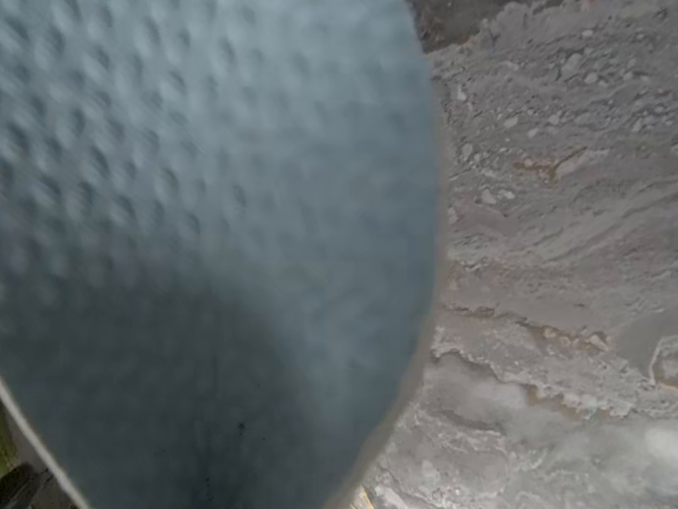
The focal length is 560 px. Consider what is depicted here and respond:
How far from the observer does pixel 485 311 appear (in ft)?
0.675

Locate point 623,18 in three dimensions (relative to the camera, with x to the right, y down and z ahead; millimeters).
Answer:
(84, -66, 205)

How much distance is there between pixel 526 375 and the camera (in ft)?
0.655

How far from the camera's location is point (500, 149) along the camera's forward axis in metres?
0.210

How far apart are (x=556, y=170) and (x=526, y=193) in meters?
0.010

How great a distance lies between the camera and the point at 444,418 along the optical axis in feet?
0.674

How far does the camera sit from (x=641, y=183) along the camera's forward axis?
0.650 feet

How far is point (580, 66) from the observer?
8.13 inches

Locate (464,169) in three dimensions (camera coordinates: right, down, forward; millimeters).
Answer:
(40, -26, 213)

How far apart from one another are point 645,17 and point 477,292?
0.090 meters

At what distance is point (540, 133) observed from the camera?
20.7 centimetres

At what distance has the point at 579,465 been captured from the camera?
0.634 ft

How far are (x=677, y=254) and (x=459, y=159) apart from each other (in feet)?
0.227

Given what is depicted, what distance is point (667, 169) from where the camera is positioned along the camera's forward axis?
0.197 metres

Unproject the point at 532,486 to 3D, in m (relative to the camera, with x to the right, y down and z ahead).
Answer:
(0.062, 0.072, 0.196)
